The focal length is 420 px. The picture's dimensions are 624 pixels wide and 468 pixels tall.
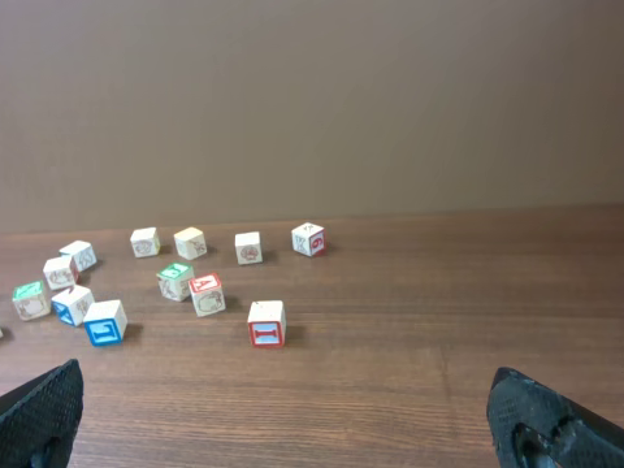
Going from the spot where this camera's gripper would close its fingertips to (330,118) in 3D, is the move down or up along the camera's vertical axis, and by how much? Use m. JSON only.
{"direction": "up", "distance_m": 0.189}

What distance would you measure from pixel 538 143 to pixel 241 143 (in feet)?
1.310

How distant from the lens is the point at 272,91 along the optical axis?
0.556 m

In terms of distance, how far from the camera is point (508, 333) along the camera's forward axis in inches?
14.89

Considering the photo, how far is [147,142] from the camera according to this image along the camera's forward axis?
23.47 inches

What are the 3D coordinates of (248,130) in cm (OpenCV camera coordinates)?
(-8.8, -14.4, 58.1)

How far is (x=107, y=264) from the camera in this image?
55.0 cm

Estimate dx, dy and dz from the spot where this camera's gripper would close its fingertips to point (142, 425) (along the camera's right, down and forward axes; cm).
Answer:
(-12.3, 11.1, 21.6)

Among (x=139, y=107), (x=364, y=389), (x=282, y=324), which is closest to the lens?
(x=364, y=389)

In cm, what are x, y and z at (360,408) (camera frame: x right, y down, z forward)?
(3.6, 12.9, 31.4)

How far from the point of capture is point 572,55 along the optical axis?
0.522 meters

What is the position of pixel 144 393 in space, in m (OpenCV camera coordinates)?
(-0.139, 0.132, 0.341)

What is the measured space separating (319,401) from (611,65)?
20.67 inches

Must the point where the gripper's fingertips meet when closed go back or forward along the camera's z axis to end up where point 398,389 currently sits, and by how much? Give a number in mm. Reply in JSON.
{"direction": "forward", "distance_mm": 234}

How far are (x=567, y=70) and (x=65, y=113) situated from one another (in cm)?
66.8

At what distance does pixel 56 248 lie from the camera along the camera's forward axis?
61.2cm

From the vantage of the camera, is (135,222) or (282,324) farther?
(135,222)

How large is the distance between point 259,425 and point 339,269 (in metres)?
0.226

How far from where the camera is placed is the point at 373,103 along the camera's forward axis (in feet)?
1.831

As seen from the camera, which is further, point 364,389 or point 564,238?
point 564,238

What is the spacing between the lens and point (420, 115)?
562mm

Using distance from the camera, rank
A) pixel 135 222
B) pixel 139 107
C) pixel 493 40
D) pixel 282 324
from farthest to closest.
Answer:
pixel 135 222, pixel 139 107, pixel 493 40, pixel 282 324

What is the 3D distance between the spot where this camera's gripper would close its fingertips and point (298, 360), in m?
0.281

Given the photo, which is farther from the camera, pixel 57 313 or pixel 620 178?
pixel 620 178

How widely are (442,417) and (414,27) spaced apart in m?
0.436

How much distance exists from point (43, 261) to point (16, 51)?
0.292 m

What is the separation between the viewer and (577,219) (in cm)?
56.7
